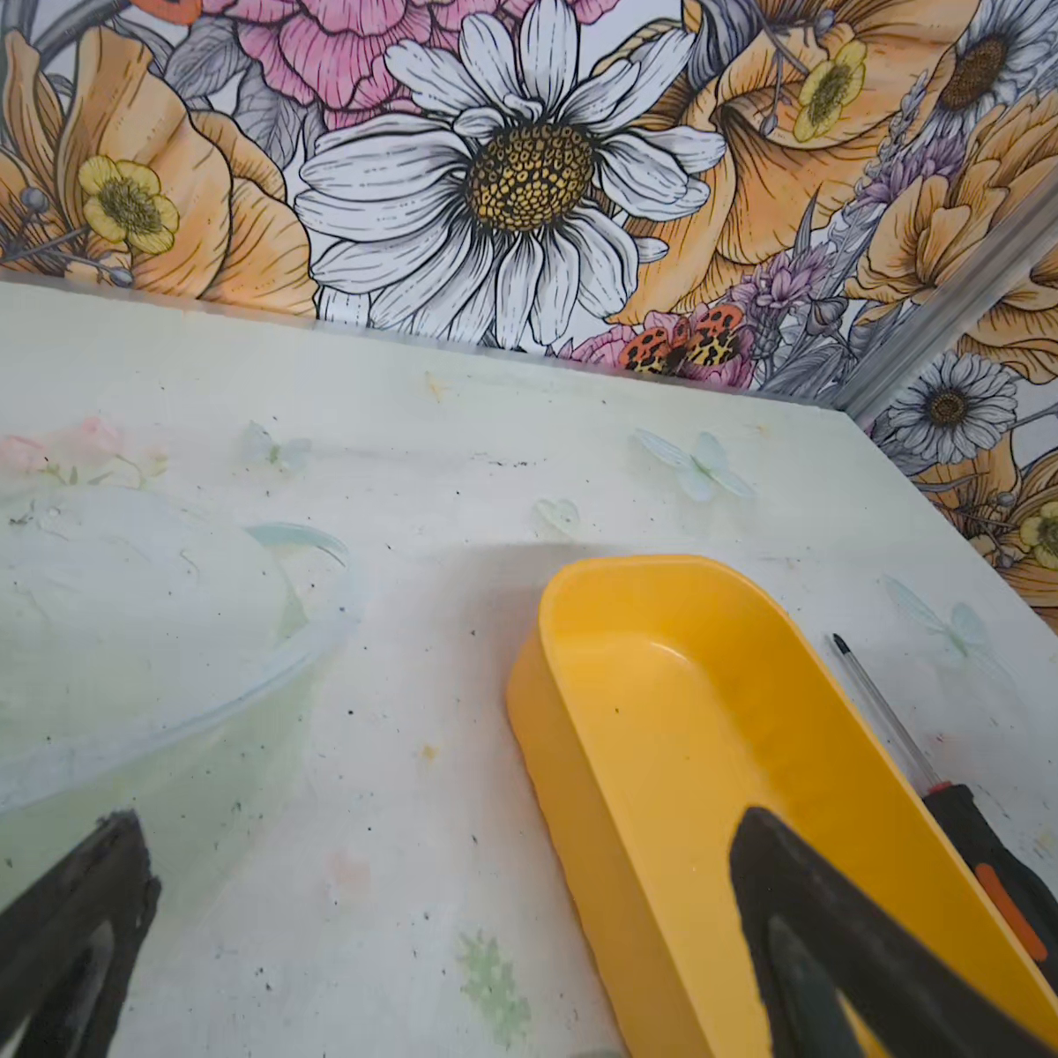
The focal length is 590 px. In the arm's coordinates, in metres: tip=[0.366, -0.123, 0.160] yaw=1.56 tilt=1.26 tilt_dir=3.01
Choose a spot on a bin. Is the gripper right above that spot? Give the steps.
Bin: at (672, 697)
Spot straight below the gripper: (295, 992)
Offset right in the image ~ 0.188 m
Offset up in the image ~ 0.131 m
Image right, in the arm's axes = (cos(yaw), sin(yaw)) = (cos(1.56), sin(1.56)) = (0.011, 1.000)
Image up, in the arm's axes = (-sin(yaw), cos(yaw)) = (-1.000, 0.011)
Move = offset right * image right + offset up * image up = 0.188 * (0.011, 1.000) + 0.131 * (-1.000, 0.011) = (-0.129, 0.189) m
Goal = tip + move = (0.366, -0.123) + (-0.129, 0.189) = (0.237, 0.066) m
Distance to move = sqrt((-0.129)**2 + 0.189**2) = 0.229 m
Lined up (within 0.02 m)? 0.229 >= 0.02, so no
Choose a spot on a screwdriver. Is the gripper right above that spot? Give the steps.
Screwdriver: at (991, 852)
Spot straight below the gripper: (295, 992)
Offset right in the image ~ 0.368 m
Offset up in the image ~ 0.069 m
Image right, in the arm's axes = (cos(yaw), sin(yaw)) = (cos(1.56), sin(1.56)) = (0.011, 1.000)
Image up, in the arm's axes = (-sin(yaw), cos(yaw)) = (-1.000, 0.011)
Move = offset right * image right + offset up * image up = 0.368 * (0.011, 1.000) + 0.069 * (-1.000, 0.011) = (-0.065, 0.369) m
Goal = tip + move = (0.366, -0.123) + (-0.065, 0.369) = (0.301, 0.246) m
Distance to move = sqrt((-0.065)**2 + 0.369**2) = 0.375 m
Lined up (within 0.02 m)? 0.375 >= 0.02, so no
